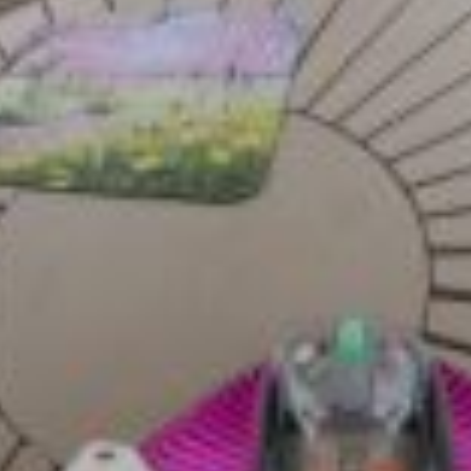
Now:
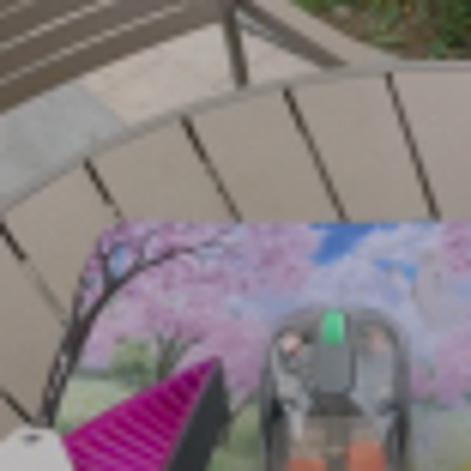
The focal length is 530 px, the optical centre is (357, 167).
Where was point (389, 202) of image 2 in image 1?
[195, 10]
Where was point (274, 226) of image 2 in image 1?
[126, 20]
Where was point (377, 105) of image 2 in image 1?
out of view
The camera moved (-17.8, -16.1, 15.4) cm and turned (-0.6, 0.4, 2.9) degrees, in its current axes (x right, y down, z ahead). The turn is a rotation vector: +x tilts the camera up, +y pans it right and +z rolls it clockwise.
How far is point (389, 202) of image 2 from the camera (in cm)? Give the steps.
Same point in image 1: (195, 10)
Lens distortion: too large to triangulate
Estimated depth: about 30.1 cm
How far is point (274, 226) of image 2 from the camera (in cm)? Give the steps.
Same point in image 1: (126, 20)
Lens distortion: too large to triangulate
Estimated depth: about 28.5 cm
